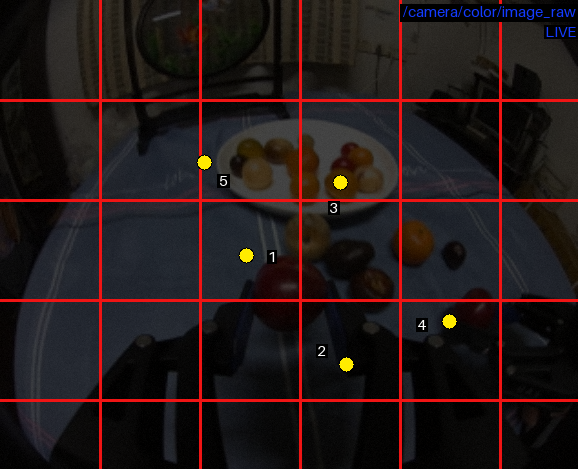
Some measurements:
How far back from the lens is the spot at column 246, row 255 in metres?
roughly 0.217 m
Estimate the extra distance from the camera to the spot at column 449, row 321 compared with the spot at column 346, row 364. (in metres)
roughly 0.094 m
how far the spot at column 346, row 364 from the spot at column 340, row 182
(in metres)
roughly 0.212 m
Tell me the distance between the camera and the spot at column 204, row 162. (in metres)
roughly 0.337 m
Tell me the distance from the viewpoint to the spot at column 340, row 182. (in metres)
roughly 0.246 m
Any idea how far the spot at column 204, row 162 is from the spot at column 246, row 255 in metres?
roughly 0.206 m
